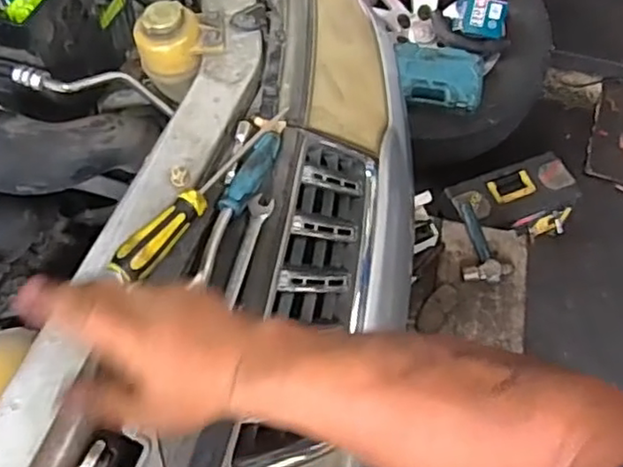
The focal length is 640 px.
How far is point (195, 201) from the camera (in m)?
0.61
